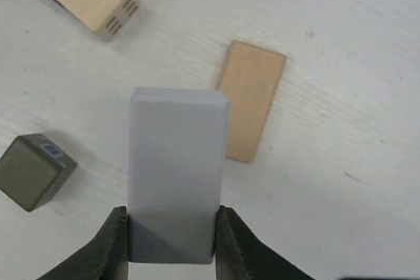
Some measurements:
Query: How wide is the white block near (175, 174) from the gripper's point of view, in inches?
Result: 1.1 in
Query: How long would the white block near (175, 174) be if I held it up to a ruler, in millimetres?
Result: 57 mm
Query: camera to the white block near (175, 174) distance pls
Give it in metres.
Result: 0.124 m
